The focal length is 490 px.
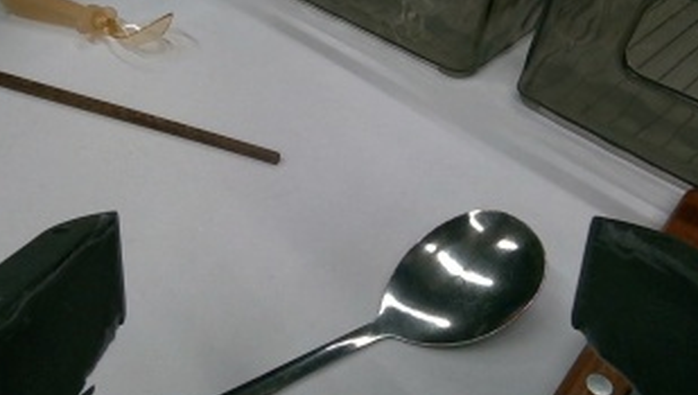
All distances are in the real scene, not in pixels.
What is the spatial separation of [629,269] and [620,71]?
0.407 feet

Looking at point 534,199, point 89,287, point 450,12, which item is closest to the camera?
point 89,287

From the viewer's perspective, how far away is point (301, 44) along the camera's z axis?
0.252 metres

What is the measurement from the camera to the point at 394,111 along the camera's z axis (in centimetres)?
21.7

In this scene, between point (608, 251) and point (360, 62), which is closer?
point (608, 251)

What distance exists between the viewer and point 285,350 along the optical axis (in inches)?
5.68

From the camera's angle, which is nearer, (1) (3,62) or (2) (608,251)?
(2) (608,251)

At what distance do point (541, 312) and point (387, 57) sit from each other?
0.141 meters

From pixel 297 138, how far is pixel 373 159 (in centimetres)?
3.4

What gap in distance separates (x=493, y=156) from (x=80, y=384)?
16.7cm

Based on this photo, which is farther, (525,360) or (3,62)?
(3,62)

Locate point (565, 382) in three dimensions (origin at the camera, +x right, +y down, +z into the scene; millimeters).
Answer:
(56, 49, 135)

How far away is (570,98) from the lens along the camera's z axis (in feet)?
0.661

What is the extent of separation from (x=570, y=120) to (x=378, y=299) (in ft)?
0.372

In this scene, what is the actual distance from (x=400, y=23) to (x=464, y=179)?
0.294 ft

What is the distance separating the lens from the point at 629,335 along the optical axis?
0.084m

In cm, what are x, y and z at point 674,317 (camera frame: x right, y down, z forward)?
(4.7, 1.7, 7.6)

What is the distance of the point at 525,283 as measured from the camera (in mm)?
144

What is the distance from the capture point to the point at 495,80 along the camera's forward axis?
231 mm

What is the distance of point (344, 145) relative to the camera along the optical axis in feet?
0.665

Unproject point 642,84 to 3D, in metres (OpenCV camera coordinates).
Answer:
(0.100, -0.039, 0.179)

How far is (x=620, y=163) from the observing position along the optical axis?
0.197 metres

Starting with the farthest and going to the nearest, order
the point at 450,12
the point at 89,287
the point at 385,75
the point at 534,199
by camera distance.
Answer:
the point at 385,75 → the point at 450,12 → the point at 534,199 → the point at 89,287
